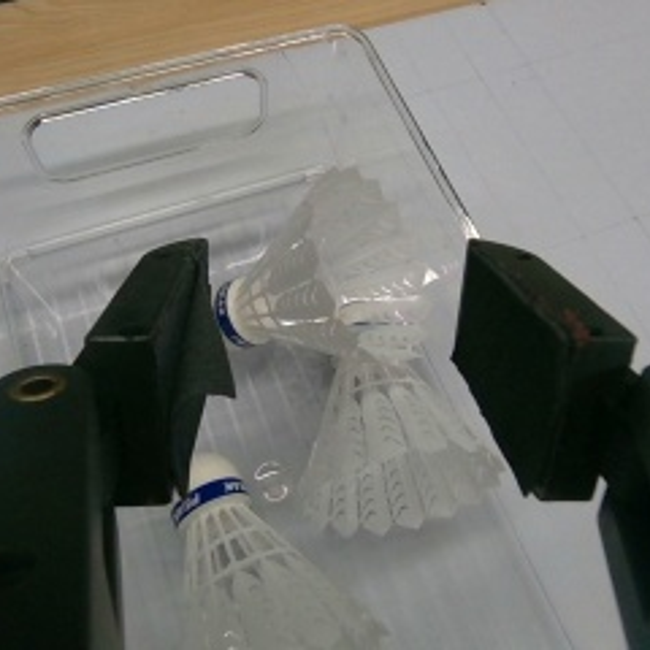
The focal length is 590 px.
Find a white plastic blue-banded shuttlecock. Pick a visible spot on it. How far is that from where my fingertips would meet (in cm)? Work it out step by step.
Where the fingertips would meet: at (332, 300), depth: about 10.8 cm
White plastic blue-banded shuttlecock: at (329, 296), depth: about 16.6 cm
Forward = object depth - fingertip depth = 16.6 - 10.8 = 5.8 cm
Right of the fingertips: about 0.1 cm
Down from the fingertips: about -0.4 cm
Distance = sqrt(forward^2 + right^2 + down^2) = sqrt(5.8^2 + 0.1^2 + (-0.4)^2) = 5.8 cm
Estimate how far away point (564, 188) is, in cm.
28.1
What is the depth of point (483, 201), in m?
0.274
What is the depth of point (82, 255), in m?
0.247
